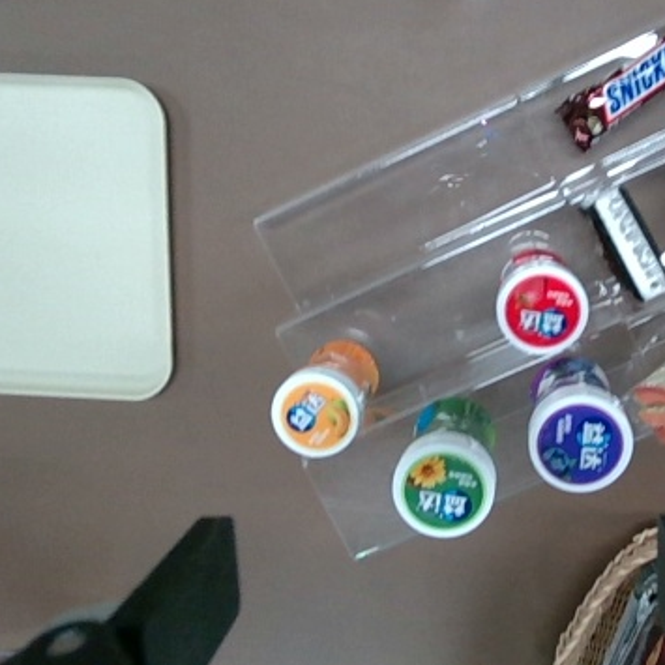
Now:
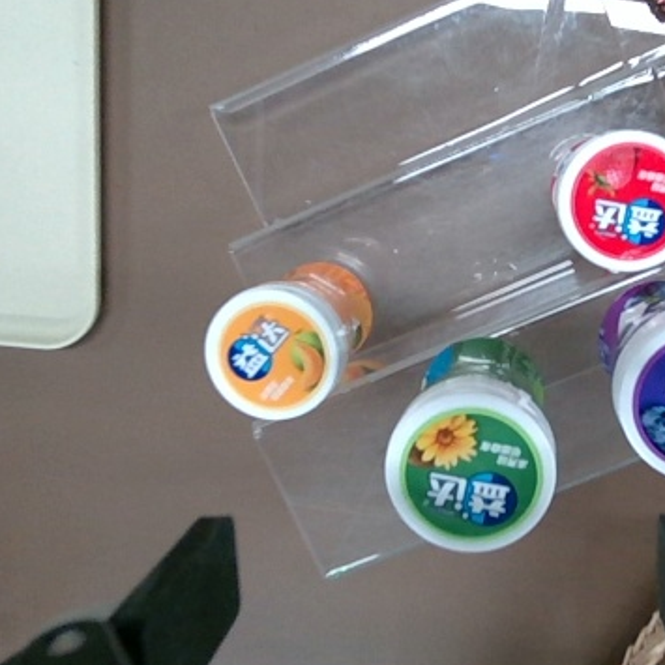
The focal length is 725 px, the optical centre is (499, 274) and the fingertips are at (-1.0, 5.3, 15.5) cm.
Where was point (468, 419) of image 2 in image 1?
[441, 459]
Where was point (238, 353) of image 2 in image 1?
[293, 415]
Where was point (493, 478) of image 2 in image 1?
[457, 493]
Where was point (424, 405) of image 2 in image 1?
[414, 450]
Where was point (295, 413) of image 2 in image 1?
[331, 451]
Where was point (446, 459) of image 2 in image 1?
[428, 483]
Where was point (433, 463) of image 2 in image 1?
[421, 485]
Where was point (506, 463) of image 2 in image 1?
[464, 484]
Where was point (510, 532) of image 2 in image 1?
[468, 525]
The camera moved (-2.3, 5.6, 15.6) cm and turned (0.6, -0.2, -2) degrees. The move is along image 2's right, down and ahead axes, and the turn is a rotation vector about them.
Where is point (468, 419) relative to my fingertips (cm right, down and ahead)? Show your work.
Same point in image 1: (441, 459)
Lens distortion: small
Corrected for the turn = (441, 459) rotated by (-0.6, 0.2, 2) degrees = (437, 465)
Shift in y = 465 − 419 = 46 px
Pixels from centre = 465 − 274 = 191 px
Depth = (focal length × move down − pixels from centre × move ahead) / shift = (725 × 5.6 − 191 × 15.6) / 46 = (4060 − 2979.6) / 46 = 1080.4 / 46 = 23.5 cm
Right of the camera = (x − centre x) × depth / focal length = (468 − 499) × 23.5 / 725 = -1.0 cm
Down from the camera = (y − centre y) × depth / focal length = (419 − 274) × 23.5 / 725 = 4.7 cm
Offset = (right, down, depth) − fingertips = (-1.0, 4.7, 23.5) − (-1.0, 5.3, 15.5) = (0.0, -0.6, 8.0) cm
Between the fingers? no
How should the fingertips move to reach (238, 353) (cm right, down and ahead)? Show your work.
Same point in image 1: (293, 415)
Lens distortion: small
Corrected for the turn = (293, 415) rotated by (-0.6, 0.2, 2) degrees = (290, 416)
Shift in y = 416 − 353 = 63 px
Pixels from centre = 416 − 274 = 142 px
Depth = (focal length × move down − pixels from centre × move ahead) / shift = (725 × 5.6 − 142 × 15.6) / 63 = (4060 − 2215.2) / 63 = 1844.8 / 63 = 29.3 cm
Right of the camera = (x − centre x) × depth / focal length = (238 − 499) × 29.3 / 725 = -10.5 cm
Down from the camera = (y − centre y) × depth / focal length = (353 − 274) × 29.3 / 725 = 3.2 cm
Offset = (right, down, depth) − fingertips = (-10.5, 3.2, 29.3) − (-1.0, 5.3, 15.5) = (-9.5, -2.1, 13.8) cm
Between the fingers? no
